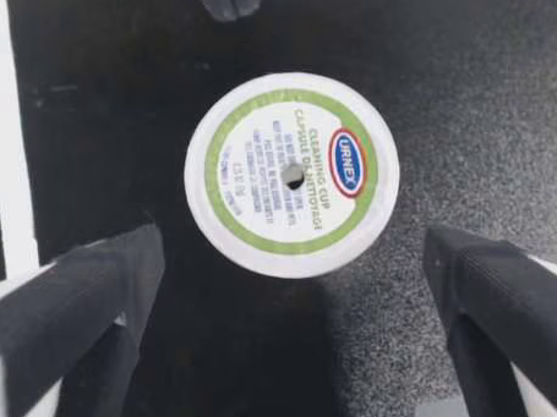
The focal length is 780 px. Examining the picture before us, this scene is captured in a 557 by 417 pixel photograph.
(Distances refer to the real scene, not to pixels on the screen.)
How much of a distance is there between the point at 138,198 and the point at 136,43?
4.7 centimetres

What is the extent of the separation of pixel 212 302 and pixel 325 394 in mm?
39

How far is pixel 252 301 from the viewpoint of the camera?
0.692ft

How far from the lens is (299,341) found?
20.8cm

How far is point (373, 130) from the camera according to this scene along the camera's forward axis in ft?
0.57

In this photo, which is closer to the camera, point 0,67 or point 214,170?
point 214,170

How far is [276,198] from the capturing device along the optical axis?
171 millimetres

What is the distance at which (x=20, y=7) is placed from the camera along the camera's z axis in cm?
23.2

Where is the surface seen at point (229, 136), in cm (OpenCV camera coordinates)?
(-1.1, -1.6, 17.6)

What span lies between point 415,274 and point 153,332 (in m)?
0.07

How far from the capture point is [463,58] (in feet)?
0.73

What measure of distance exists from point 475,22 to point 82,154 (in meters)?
0.12

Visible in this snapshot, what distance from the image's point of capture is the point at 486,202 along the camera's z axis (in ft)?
0.70

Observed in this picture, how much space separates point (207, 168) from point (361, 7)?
8.3 cm

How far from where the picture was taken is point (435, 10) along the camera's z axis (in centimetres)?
22.6

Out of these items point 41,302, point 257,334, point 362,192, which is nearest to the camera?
point 41,302

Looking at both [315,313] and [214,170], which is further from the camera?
[315,313]

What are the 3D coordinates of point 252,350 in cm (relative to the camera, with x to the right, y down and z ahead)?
(-0.7, 3.8, 20.8)

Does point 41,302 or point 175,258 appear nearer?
point 41,302

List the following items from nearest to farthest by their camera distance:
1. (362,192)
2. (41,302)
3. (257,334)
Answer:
(41,302) → (362,192) → (257,334)

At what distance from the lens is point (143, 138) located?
22.2 cm

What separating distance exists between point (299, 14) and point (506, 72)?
2.43 inches

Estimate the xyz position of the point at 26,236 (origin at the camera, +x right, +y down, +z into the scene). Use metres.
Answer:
(-0.069, 0.008, 0.217)
